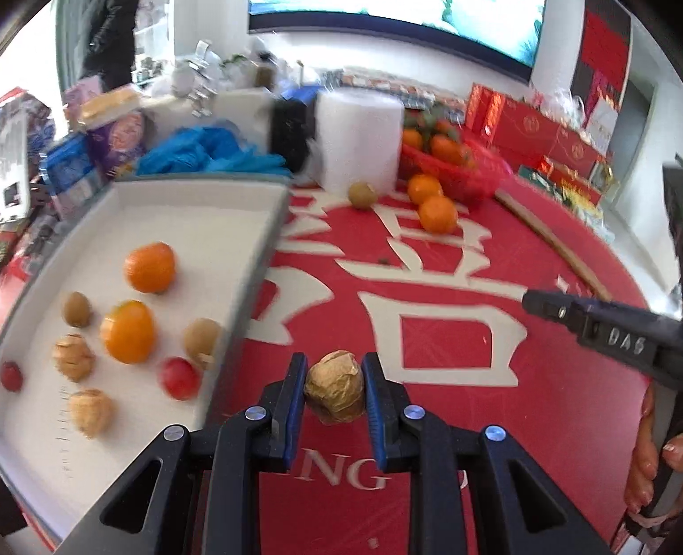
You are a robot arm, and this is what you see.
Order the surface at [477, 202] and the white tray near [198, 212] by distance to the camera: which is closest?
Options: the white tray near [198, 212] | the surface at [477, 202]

the white tray near [198, 212]

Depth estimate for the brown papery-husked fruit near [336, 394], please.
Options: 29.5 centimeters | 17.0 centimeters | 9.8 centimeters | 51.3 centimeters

9.8 centimeters

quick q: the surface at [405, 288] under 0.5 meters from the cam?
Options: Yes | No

Yes

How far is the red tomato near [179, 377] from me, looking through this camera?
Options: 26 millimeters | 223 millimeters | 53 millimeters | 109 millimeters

109 millimeters

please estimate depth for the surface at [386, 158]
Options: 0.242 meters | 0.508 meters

0.242 meters

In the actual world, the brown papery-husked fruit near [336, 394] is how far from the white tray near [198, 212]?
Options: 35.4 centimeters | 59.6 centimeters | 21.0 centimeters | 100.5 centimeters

21.0 centimeters

